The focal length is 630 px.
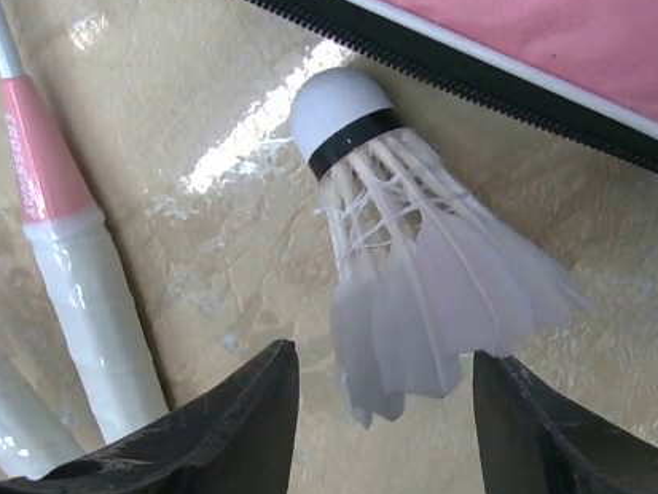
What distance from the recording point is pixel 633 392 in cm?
17.3

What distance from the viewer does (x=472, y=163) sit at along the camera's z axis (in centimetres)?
16.6

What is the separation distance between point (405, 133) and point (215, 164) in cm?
7.0

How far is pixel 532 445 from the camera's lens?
84 millimetres

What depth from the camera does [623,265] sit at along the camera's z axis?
0.160 metres

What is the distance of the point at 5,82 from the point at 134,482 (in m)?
0.172

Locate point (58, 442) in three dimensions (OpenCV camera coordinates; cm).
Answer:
(-10.1, 7.3, 24.0)

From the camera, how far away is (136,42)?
0.193 m

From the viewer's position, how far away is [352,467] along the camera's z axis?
23.0 centimetres

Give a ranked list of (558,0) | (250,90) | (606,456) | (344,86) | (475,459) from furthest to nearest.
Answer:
(475,459)
(250,90)
(344,86)
(558,0)
(606,456)

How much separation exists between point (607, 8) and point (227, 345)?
0.540ft

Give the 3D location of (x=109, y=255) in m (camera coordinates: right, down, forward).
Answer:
(-0.074, 0.003, 0.220)

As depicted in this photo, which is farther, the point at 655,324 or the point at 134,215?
the point at 134,215

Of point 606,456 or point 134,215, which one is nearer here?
point 606,456

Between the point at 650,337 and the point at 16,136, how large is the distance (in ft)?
0.649

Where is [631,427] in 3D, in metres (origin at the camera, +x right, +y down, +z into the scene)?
(0.091, 0.054, 0.178)

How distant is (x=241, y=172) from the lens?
7.74 inches

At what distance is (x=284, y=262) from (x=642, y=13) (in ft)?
0.409

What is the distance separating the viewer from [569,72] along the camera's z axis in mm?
128

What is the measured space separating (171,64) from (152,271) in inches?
2.94

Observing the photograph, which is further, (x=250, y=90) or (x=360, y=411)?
(x=250, y=90)

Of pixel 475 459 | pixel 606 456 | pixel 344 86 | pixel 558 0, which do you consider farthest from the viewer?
pixel 475 459

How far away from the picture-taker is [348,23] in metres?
0.140
